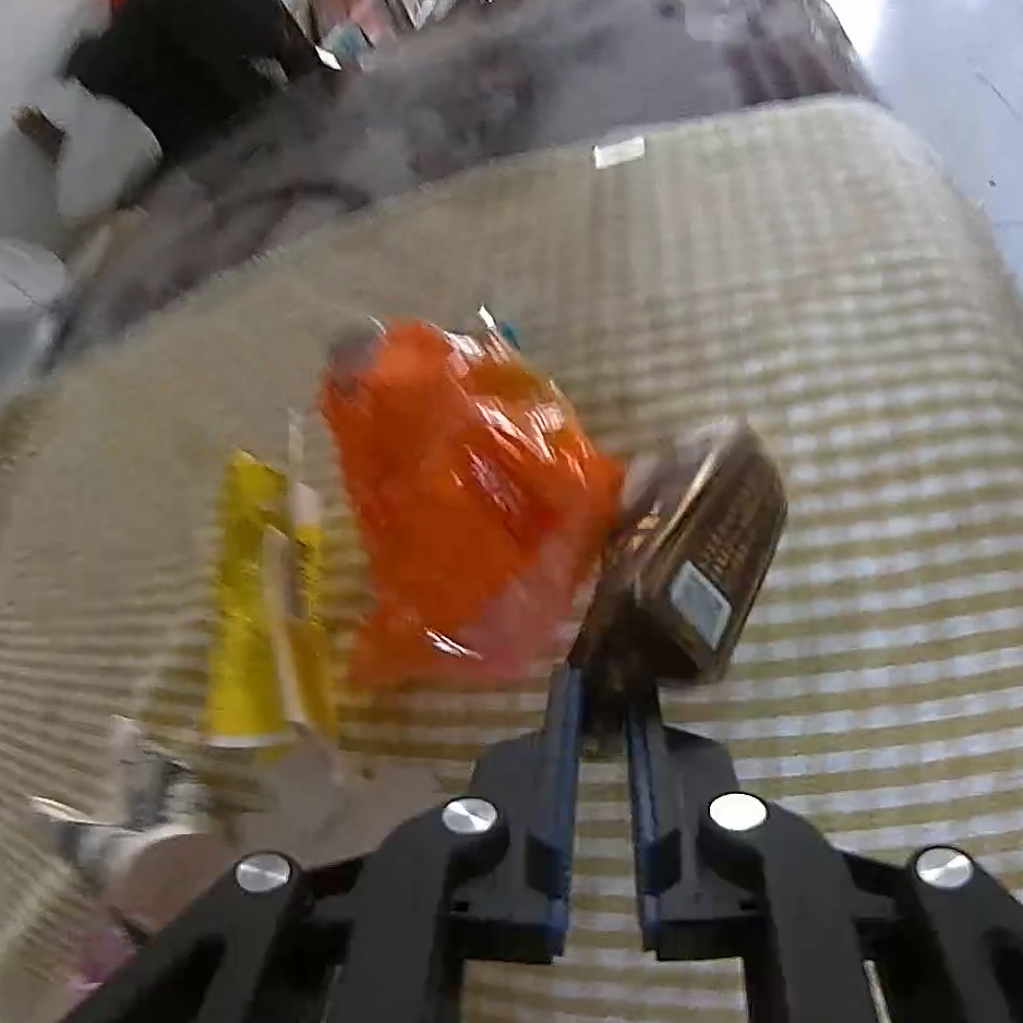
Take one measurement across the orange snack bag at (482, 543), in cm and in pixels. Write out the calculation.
True size ≈ 9.7 cm
Edges: (462, 336), (496, 680)
Size in pixels = sqrt((496 - 462)^2 + (680 - 336)^2) = 346 px
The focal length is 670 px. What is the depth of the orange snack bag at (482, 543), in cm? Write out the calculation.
Depth = focal length * true size / size in pixels = 670 * 9.7 / 346 = 18.8 cm
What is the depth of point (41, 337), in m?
0.483
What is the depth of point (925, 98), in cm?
129.9
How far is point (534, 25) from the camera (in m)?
0.405
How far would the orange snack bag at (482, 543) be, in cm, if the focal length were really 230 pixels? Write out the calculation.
Depth = focal length * true size / size in pixels = 230 * 9.7 / 346 = 6.4 cm
